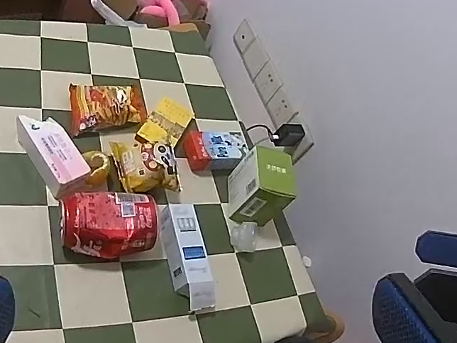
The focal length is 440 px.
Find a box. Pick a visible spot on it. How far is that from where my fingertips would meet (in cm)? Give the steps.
Where the fingertips would meet: pixel (192, 263), depth ~ 13.1 cm
Box: pixel (260, 184), depth ~ 55.2 cm
Ahead = object depth - fingertip depth = 55.2 - 13.1 = 42.1 cm
Right of the fingertips ~ 8.6 cm
Down from the fingertips ~ 1.0 cm
Total distance = sqrt(ahead**2 + right**2 + down**2) = sqrt(42.1**2 + 8.6**2 + 1.0**2) = 43.0 cm
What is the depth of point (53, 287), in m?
0.46
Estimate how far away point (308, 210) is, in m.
1.06
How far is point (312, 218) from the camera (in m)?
1.04
